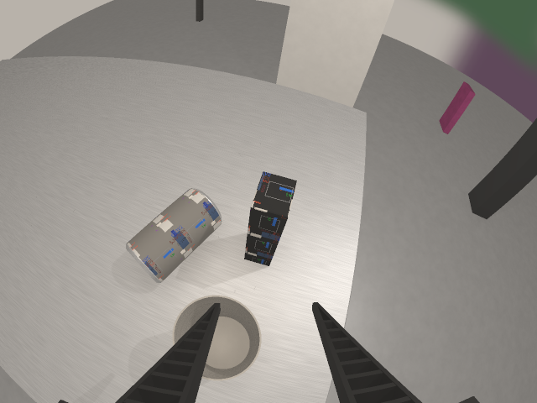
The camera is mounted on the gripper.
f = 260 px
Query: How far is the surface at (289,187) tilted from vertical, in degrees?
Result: About 90 degrees
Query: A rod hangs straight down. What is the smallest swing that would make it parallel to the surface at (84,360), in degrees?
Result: About 90 degrees
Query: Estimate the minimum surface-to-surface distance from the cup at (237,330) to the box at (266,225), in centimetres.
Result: About 8 centimeters
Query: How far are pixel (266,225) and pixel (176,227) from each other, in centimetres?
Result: About 11 centimeters
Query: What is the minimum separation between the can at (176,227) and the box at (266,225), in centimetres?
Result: About 4 centimeters
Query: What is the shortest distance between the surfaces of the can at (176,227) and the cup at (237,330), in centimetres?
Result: About 7 centimeters
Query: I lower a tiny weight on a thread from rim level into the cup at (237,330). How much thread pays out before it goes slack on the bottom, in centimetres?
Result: About 11 centimeters
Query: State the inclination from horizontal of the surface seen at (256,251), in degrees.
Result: About 90 degrees
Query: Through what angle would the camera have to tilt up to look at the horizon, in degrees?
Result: About 56 degrees
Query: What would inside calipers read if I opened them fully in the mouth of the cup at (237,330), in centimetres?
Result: About 7 centimeters
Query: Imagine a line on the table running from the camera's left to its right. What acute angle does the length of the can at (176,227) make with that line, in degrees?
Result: About 52 degrees
